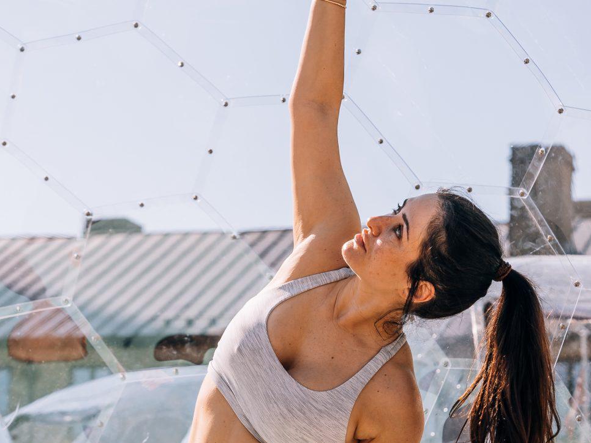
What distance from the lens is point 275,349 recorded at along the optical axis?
8.34 feet

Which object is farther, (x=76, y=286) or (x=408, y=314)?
(x=76, y=286)

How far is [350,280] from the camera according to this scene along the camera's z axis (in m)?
2.62

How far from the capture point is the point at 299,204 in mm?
2780

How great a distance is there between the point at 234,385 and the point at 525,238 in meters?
1.72

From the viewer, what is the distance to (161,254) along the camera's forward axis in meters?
3.77

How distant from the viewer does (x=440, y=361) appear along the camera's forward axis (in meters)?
3.94

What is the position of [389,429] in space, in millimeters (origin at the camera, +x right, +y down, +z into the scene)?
(244, 541, 2483)

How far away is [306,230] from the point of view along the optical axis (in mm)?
2771

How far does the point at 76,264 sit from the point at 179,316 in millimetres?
461

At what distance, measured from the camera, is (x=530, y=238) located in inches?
150

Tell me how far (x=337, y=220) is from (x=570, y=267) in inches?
57.2

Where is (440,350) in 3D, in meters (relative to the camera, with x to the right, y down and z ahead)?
(0.59, 0.53, 3.94)

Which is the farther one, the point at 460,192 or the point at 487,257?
the point at 460,192

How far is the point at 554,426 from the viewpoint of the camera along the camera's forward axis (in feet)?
12.7

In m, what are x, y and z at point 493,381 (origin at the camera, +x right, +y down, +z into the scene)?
(0.56, 0.45, 2.73)

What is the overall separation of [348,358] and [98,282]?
1529mm

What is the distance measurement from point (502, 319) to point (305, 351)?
23.4 inches

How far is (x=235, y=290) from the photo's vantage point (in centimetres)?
382

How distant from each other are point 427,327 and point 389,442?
1.48 meters
